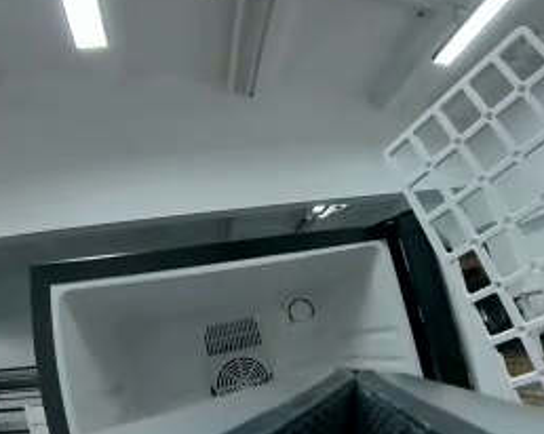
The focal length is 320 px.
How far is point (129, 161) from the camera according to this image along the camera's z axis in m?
2.766

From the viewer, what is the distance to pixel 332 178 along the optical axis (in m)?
3.148

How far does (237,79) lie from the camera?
3.029 m

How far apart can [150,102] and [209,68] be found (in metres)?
0.640

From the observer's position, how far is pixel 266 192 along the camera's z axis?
2.966 meters

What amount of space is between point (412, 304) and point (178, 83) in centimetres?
323.0

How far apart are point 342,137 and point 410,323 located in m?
3.154

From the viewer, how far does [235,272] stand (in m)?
0.346

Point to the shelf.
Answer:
[536,209]

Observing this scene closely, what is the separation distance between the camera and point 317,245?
1.190ft

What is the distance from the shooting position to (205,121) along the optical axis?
301.1 cm

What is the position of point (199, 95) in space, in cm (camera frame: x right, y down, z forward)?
(-73.3, -117.0, 305.4)

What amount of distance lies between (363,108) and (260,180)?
154.0 cm

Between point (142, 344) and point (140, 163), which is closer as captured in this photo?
point (142, 344)

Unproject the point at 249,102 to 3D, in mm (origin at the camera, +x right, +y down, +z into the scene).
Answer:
(-247, -1155, 3162)

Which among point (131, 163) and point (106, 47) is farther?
point (131, 163)

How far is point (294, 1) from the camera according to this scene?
2.183 metres

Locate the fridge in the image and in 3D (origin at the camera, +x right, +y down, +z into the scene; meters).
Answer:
(226, 336), at (-0.076, 0.188, 0.498)

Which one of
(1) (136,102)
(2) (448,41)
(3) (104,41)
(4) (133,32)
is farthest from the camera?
(1) (136,102)
